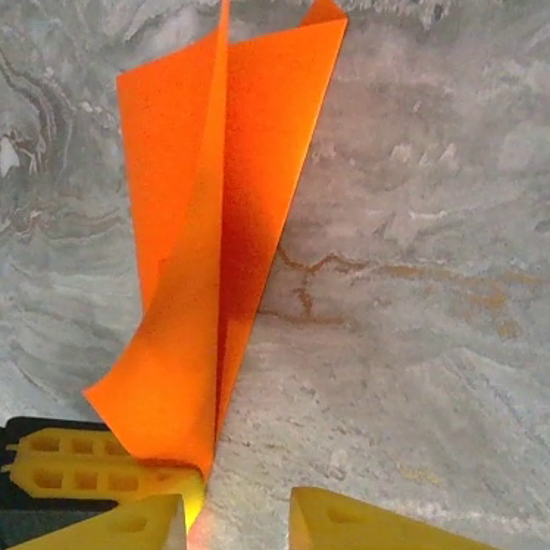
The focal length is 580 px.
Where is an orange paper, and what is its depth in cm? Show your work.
Position in the image: (240, 163)
Edge pixels: (116, 434), (235, 43)
Span in pixels = sqrt((235 - 116)^2 + (434 - 43)^2) = 409 px
Real span: about 12.1 cm
Depth = focal length * real span / span in pixels = 580 * 12.1 / 409 = 17.2 cm
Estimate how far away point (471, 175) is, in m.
0.125
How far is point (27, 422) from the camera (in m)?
0.207
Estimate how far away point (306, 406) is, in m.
0.167
